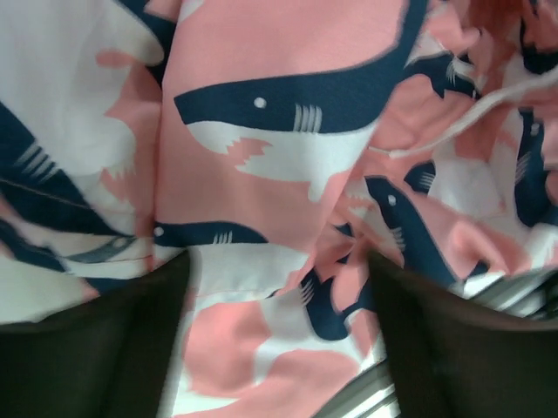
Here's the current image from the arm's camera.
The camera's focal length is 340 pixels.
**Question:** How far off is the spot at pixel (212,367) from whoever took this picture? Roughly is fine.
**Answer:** The depth is 19 cm.

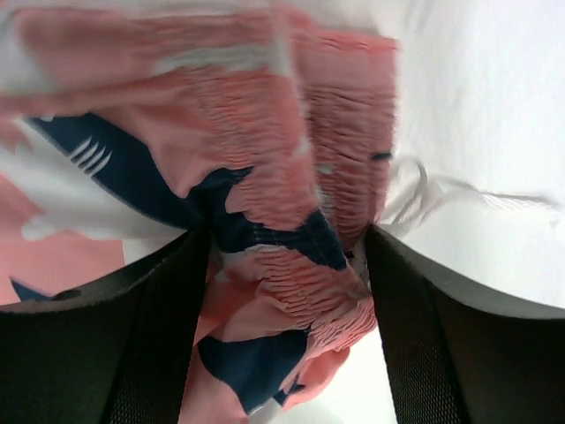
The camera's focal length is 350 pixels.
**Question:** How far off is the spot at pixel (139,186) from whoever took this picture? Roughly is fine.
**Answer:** The depth is 14 cm.

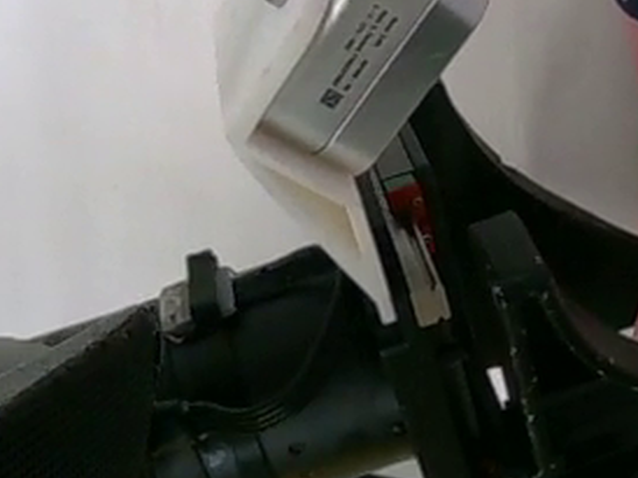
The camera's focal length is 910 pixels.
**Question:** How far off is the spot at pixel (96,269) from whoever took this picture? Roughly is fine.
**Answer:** The depth is 48 cm.

